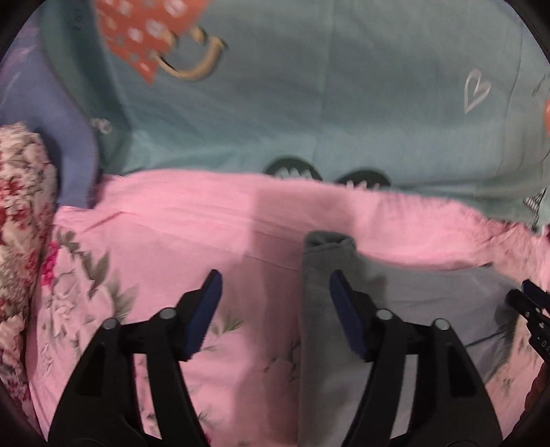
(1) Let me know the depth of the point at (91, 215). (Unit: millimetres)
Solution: 183 millimetres
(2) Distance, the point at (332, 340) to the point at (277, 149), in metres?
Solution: 0.169 metres
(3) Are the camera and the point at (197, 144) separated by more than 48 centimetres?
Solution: no
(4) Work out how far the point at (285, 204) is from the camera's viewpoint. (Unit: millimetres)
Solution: 193 millimetres
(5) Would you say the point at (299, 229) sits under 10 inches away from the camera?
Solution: yes
